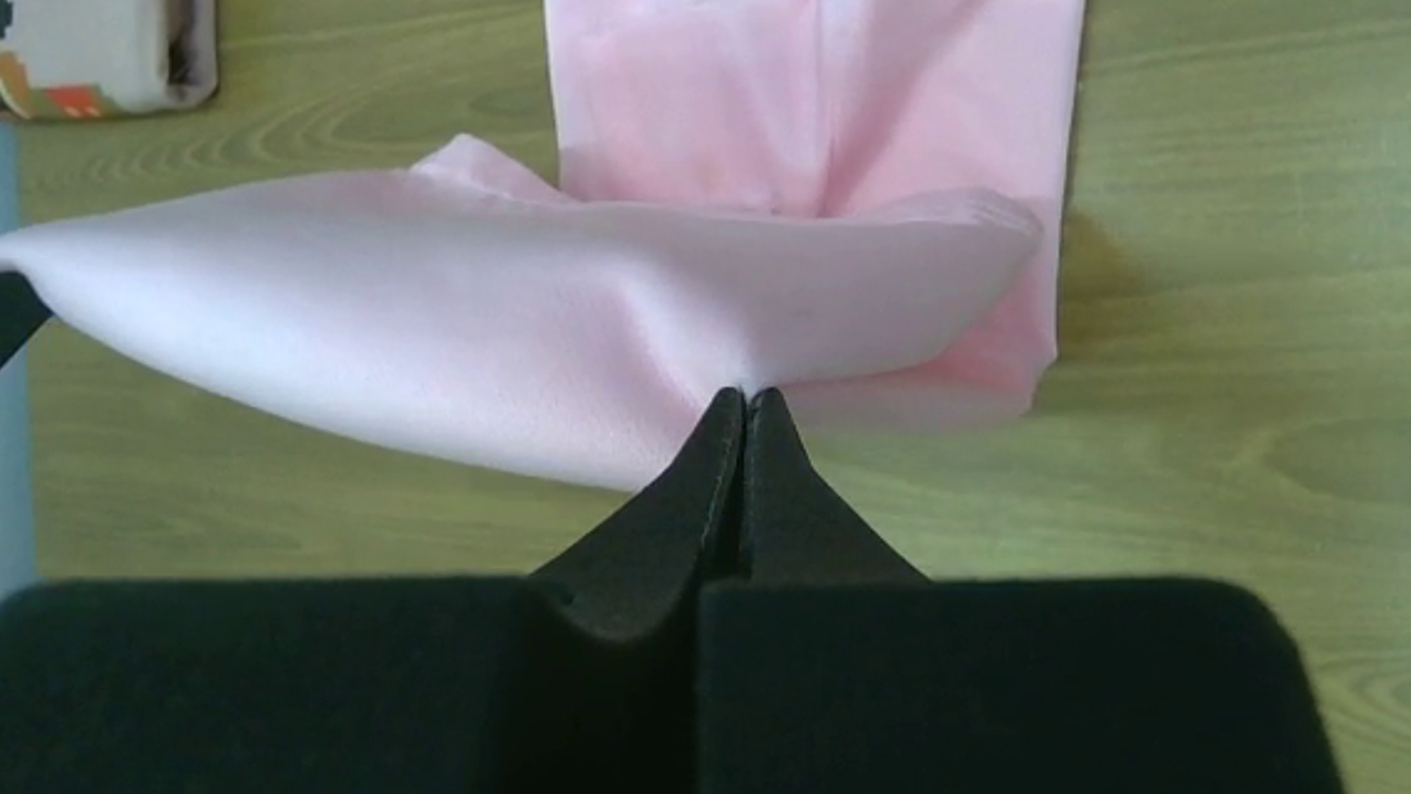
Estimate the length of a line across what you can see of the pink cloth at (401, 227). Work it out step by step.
Physical size: about 29.0 cm
Endpoints: (40, 292), (1070, 107)
Size in the image = sqrt((1070 - 40)^2 + (292 - 107)^2) = 1046 px
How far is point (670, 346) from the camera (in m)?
0.164
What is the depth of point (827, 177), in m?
0.345
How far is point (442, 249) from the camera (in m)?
0.193
